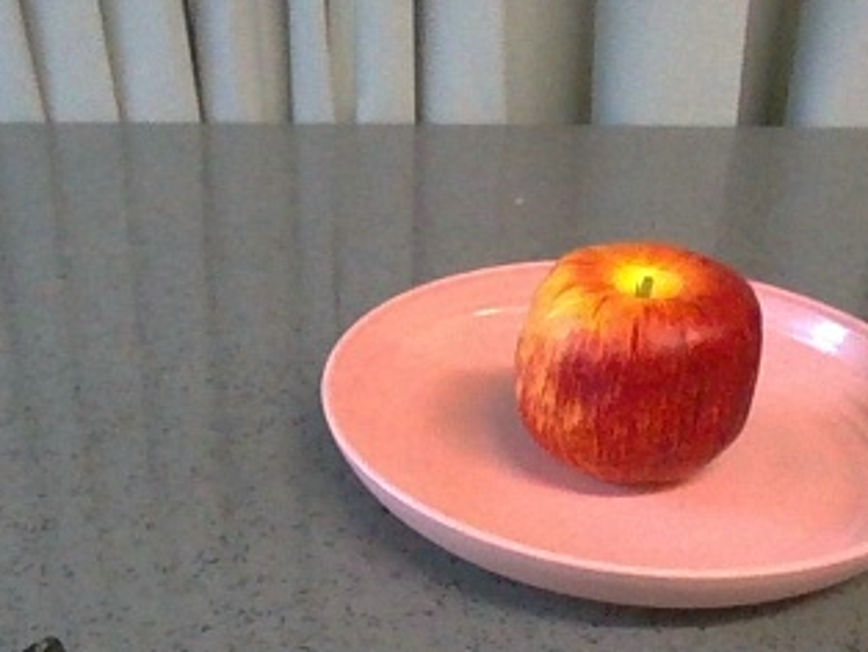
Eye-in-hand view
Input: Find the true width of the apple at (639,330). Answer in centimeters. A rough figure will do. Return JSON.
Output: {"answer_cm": 7}
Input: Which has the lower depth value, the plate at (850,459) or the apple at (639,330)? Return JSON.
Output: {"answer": "apple"}
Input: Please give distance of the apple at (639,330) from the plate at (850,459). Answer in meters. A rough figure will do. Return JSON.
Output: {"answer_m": 0.10}
